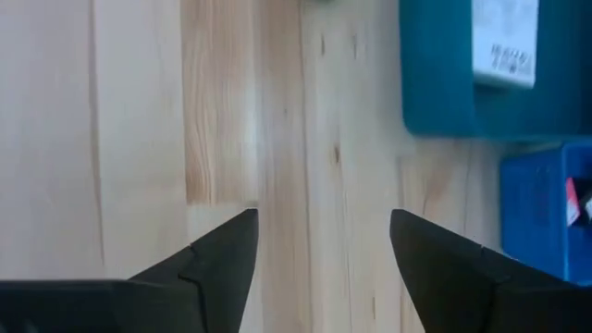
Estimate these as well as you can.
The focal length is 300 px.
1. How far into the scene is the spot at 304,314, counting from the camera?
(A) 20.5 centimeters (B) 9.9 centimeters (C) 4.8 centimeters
(A) 20.5 centimeters
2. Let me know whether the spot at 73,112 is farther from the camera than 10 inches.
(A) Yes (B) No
(B) No
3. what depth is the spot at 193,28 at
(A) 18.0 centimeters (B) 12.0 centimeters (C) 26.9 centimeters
(A) 18.0 centimeters
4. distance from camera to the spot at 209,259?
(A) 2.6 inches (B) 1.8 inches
(A) 2.6 inches
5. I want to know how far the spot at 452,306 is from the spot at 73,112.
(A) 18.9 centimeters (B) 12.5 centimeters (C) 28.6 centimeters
(A) 18.9 centimeters
